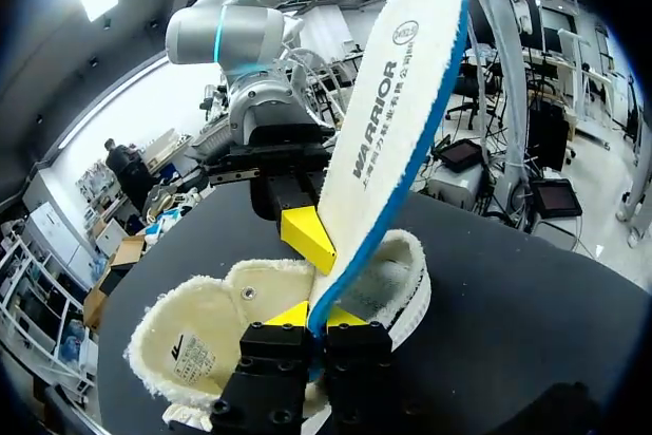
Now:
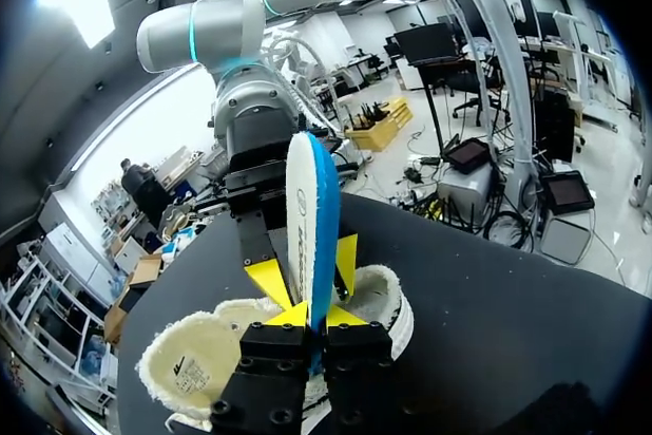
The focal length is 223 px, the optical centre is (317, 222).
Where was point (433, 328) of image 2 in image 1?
[452, 299]
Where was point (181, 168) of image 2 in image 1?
[168, 150]
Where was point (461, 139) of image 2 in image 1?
[453, 140]
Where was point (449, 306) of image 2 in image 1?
[466, 279]
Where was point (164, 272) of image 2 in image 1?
[147, 253]
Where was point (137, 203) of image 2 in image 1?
[121, 184]
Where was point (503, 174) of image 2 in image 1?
[493, 177]
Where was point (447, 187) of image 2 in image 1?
[438, 183]
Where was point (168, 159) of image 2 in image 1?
[155, 141]
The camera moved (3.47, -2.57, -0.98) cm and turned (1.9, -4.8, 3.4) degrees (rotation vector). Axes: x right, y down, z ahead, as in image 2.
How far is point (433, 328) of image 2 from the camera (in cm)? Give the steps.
Same point in image 1: (452, 299)
Lens distortion: too large to triangulate
Depth ≈ 15.3 cm
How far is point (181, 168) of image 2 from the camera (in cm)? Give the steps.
Same point in image 1: (168, 150)
Lens distortion: too large to triangulate
Depth ≈ 362.1 cm
